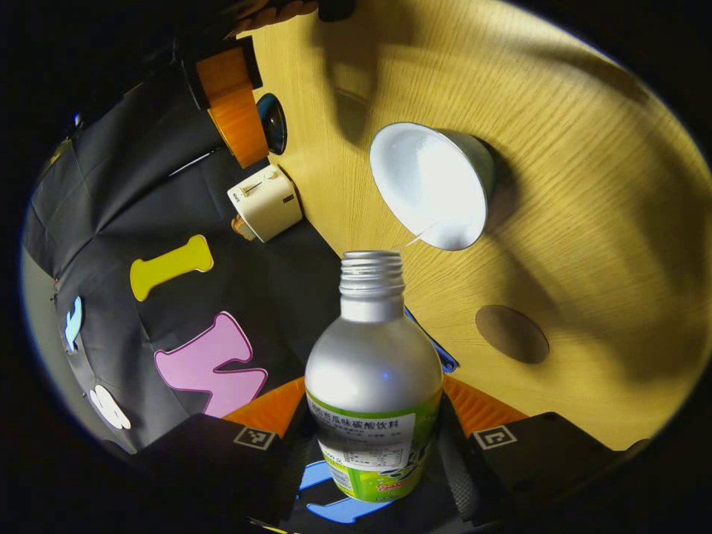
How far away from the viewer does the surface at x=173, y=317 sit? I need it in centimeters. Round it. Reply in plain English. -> About 45 cm from the camera.
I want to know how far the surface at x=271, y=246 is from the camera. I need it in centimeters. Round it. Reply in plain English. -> It's 61 cm away.
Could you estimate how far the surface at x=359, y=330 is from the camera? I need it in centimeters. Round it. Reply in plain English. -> Around 9 cm.
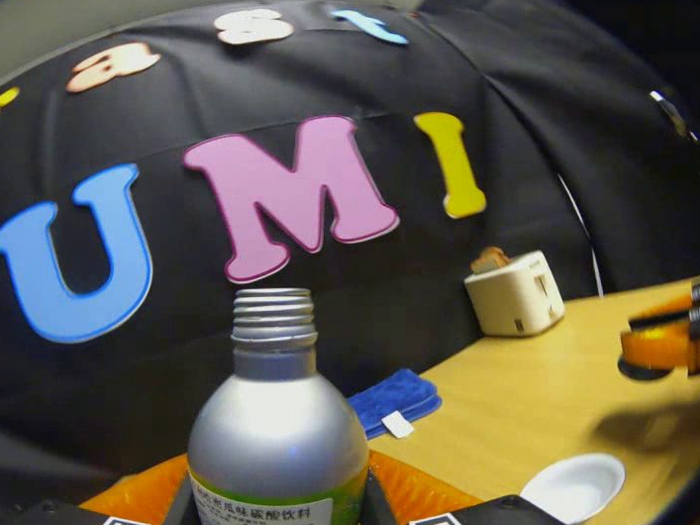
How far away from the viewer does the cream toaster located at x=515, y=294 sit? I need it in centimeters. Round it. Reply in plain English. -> About 56 cm from the camera.
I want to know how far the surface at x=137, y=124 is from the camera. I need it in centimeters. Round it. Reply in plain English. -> It's 42 cm away.
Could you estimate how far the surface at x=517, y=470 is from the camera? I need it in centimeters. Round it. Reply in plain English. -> Around 22 cm.
